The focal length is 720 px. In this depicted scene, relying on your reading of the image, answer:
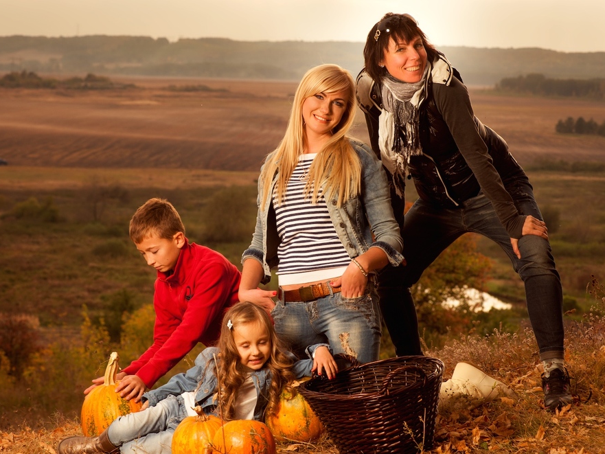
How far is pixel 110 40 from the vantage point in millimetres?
61029

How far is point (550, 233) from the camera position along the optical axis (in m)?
50.3

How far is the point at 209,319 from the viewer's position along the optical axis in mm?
3838

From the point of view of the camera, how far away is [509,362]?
524cm

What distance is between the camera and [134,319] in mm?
38517

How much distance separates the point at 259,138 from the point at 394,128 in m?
53.8

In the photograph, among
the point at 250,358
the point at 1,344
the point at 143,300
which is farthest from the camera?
the point at 143,300

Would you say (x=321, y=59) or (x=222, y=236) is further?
(x=222, y=236)

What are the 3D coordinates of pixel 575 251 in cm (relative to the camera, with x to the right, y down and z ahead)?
(1816, 164, 4789)

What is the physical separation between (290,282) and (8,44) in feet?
194

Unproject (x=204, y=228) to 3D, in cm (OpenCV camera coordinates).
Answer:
(-749, 10, 5451)

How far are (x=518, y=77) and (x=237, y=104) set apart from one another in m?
23.0

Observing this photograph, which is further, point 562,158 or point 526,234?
point 562,158

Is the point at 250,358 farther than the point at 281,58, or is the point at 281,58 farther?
the point at 281,58

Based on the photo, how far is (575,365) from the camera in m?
4.48

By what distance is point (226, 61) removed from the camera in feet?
198

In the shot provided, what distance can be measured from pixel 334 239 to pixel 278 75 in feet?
178

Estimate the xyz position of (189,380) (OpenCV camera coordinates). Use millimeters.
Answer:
(-585, 796, 3712)

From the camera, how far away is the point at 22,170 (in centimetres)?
5681

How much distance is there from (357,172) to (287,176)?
0.36 metres

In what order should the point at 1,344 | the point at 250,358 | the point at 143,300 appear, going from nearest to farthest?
the point at 250,358, the point at 1,344, the point at 143,300

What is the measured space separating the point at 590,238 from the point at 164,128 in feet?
111

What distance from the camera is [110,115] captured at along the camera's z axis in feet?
195
